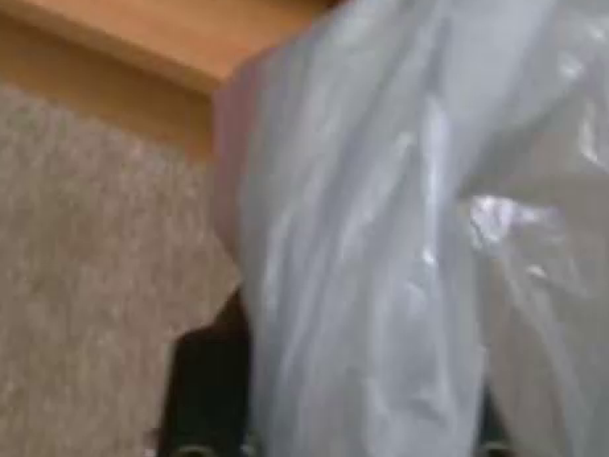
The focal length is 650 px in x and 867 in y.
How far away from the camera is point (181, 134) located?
0.429 meters

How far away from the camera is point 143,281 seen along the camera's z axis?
1.303 ft

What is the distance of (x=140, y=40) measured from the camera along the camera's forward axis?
1.269 ft

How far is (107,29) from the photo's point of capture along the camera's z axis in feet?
1.249

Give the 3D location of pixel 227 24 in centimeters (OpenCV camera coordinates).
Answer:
(-5.0, -9.7, 42.1)

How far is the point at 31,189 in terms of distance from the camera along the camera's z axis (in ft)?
1.291

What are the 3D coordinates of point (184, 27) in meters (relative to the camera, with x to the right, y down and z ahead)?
(-0.075, -0.093, 0.405)

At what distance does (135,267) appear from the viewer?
39.8cm

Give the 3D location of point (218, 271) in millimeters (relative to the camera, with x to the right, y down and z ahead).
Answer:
(-57, 21, 422)

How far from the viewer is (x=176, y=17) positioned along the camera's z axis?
0.406 metres

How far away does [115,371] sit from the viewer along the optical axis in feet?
1.201

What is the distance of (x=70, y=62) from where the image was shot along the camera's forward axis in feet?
1.313
